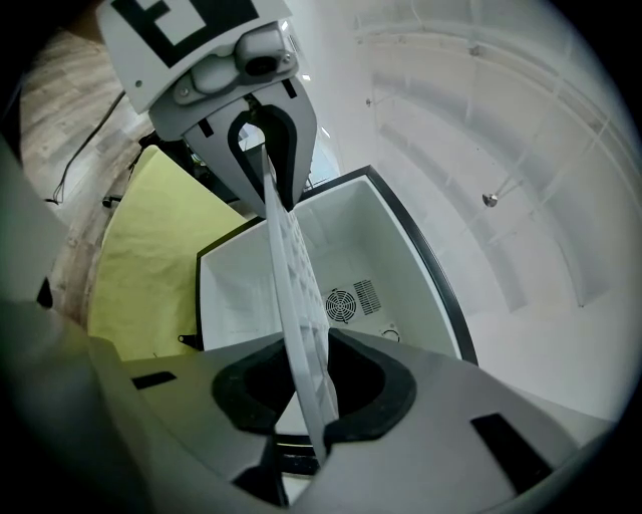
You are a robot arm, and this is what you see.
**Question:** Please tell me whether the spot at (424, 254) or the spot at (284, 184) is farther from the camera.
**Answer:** The spot at (424, 254)

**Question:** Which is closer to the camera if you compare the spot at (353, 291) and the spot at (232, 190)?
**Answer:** The spot at (232, 190)

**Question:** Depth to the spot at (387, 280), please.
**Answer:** 0.367 metres

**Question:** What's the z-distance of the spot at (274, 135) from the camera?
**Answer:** 0.110 metres

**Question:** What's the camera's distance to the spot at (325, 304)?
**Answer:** 0.398 metres

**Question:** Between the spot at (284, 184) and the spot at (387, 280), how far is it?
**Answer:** 0.343 metres

